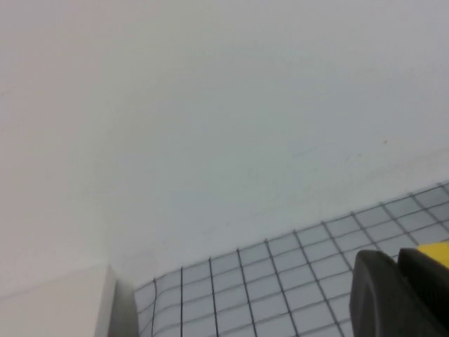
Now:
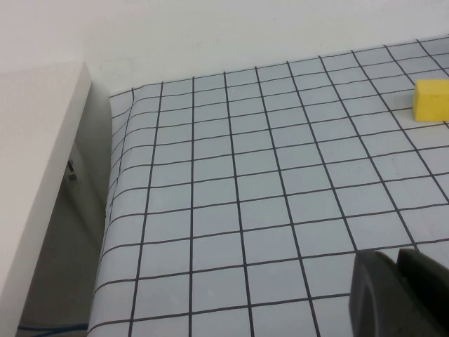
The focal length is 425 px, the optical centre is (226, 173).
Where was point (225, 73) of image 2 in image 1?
[238, 251]
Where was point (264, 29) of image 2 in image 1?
[267, 207]
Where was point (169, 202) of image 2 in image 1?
out of view
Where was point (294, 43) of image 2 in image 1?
[297, 214]
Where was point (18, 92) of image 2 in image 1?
[50, 306]
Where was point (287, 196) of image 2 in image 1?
out of view
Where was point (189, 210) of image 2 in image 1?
out of view
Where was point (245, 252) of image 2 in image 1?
out of view
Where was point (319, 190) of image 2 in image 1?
out of view
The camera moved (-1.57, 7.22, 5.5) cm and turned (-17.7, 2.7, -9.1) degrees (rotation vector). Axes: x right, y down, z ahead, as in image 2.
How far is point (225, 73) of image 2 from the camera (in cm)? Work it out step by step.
Same point in image 1: (238, 251)
Lens distortion: small
Without the rotation = (238, 251) rotated by (17.7, -2.7, 9.1) degrees = (216, 118)
Parallax in y = 118 - 73 = 45 px
Pixels from centre = 118 - 173 = -55 px
Depth = (focal length · move down - pixels from centre · move ahead) / parallax = (425 · 7.22 - (-55) · 5.5) / 45 = (3068.5 - (-302.5)) / 45 = 3371 / 45 = 74.9 cm
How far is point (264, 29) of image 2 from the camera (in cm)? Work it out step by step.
Same point in image 1: (267, 207)
Lens distortion: small
Without the rotation = (267, 207) rotated by (17.7, -2.7, 9.1) degrees = (252, 79)
Parallax in y = 79 - 29 = 50 px
Pixels from centre = 79 - 173 = -94 px
Depth = (focal length · move down - pixels from centre · move ahead) / parallax = (425 · 7.22 - (-94) · 5.5) / 50 = (3068.5 - (-517)) / 50 = 3585.5 / 50 = 71.7 cm
